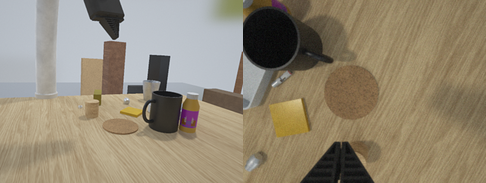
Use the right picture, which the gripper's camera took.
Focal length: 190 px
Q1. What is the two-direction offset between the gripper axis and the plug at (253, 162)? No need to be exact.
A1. 19cm to the left, 21cm down

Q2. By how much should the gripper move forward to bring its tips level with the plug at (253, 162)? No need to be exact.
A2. 16cm

